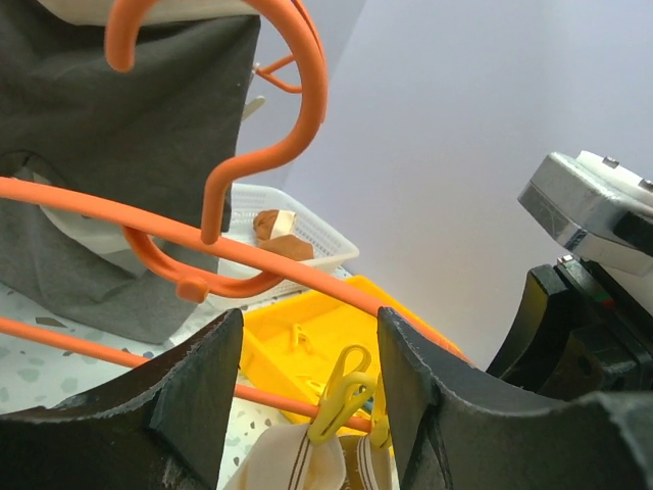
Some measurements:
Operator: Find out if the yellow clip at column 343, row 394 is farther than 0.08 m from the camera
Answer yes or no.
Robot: Yes
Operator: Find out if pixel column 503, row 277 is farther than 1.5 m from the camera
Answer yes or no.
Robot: No
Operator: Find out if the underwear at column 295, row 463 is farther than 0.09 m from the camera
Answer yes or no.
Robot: Yes
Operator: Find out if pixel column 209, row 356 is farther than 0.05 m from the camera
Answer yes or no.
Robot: Yes
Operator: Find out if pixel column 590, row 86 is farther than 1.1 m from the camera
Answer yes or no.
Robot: No
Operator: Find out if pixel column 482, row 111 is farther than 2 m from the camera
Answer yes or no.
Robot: No
